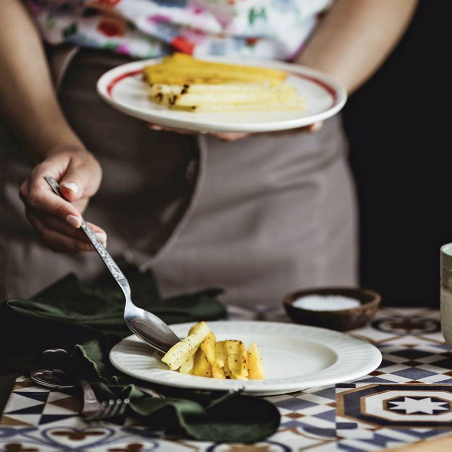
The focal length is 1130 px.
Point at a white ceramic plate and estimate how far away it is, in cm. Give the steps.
Position in the image: (276, 350)
Opposite edges: (110, 358), (379, 356)
Apparent span = √((379 - 110)² + (358 - 356)²) = 269 px
True span ≈ 24.0 cm
Distance = focal length × true span / apparent span = 1130 × 24.0 / 269 = 100.8 cm
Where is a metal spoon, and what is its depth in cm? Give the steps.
Position in the image: (132, 313)
Opposite edges: (47, 176), (165, 352)
Apparent span = √((165 - 47)² + (352 - 176)²) = 212 px
True span ≈ 19.4 cm
Distance = focal length × true span / apparent span = 1130 × 19.4 / 212 = 103.4 cm
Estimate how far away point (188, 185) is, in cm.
138.7
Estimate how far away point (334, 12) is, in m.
1.45
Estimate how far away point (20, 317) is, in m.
1.05
